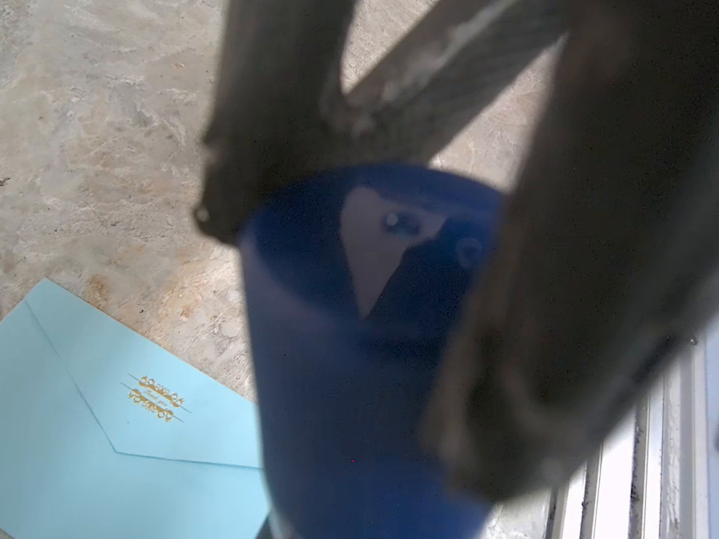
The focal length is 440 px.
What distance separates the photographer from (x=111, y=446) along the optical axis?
0.254 metres

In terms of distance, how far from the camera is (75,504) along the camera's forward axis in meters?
0.239

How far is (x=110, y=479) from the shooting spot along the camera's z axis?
0.247m

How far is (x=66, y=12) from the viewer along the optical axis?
16.51 inches

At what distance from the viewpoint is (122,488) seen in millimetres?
246

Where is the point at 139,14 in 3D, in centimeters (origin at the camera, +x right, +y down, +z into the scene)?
(-22.4, -24.3, 43.5)

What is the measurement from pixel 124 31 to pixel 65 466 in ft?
1.218

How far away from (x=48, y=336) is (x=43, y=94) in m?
0.214

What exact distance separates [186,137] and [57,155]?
97 millimetres

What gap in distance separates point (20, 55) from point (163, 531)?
397 millimetres

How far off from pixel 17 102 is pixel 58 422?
26.2 cm

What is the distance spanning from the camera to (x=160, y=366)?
0.279 m

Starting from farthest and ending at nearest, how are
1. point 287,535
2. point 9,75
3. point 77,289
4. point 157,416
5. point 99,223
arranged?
point 9,75 > point 99,223 > point 77,289 > point 157,416 > point 287,535

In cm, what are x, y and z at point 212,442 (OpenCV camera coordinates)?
(-8.7, 9.5, 26.4)

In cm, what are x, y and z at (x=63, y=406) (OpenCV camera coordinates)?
(-17.4, 7.5, 26.0)

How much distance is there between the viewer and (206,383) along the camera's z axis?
0.279 m

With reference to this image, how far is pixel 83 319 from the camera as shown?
285 millimetres

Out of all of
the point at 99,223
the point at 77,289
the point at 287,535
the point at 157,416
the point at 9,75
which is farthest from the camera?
the point at 9,75

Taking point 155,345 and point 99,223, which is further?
point 99,223

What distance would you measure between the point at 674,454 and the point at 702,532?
43 millimetres

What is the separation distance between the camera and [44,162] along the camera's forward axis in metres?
0.336

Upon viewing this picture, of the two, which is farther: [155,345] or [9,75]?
[9,75]
